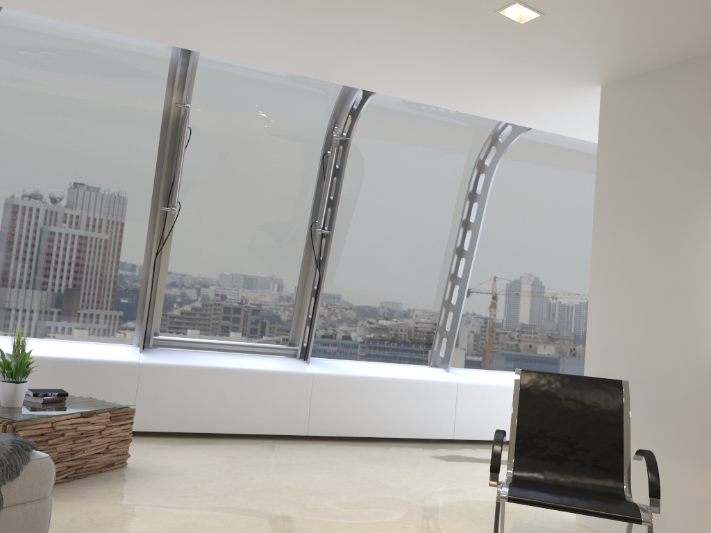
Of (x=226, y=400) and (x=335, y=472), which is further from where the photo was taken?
(x=226, y=400)

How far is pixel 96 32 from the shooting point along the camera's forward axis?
4766mm

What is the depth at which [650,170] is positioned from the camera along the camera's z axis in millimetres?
3822

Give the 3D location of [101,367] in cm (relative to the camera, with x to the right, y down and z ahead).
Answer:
(-212, 84, 513)

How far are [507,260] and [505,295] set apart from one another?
1.33 ft

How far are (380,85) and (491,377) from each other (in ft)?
11.5

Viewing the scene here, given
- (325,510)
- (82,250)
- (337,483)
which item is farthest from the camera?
(82,250)

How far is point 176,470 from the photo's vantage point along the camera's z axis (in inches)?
169

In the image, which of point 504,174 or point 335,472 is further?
point 504,174

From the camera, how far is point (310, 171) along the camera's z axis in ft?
19.2

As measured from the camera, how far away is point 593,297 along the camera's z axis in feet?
13.3

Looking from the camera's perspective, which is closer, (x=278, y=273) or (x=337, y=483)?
(x=337, y=483)

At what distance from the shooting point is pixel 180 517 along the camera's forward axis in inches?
132

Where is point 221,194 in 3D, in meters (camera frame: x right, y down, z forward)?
(-1.23, -0.66, 5.65)

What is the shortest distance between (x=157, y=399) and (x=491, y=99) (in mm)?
3685

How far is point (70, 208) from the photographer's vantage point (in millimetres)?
5288

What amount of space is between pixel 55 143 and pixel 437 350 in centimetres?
421

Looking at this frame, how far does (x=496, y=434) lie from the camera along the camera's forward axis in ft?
10.3

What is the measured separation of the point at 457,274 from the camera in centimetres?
652

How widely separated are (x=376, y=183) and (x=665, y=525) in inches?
149

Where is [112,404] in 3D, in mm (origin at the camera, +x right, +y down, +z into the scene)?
(-1666, 951, 4226)

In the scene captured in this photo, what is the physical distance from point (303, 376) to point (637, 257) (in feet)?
10.3

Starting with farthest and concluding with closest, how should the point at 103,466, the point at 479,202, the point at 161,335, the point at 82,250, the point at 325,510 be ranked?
the point at 479,202 > the point at 161,335 > the point at 82,250 > the point at 103,466 > the point at 325,510
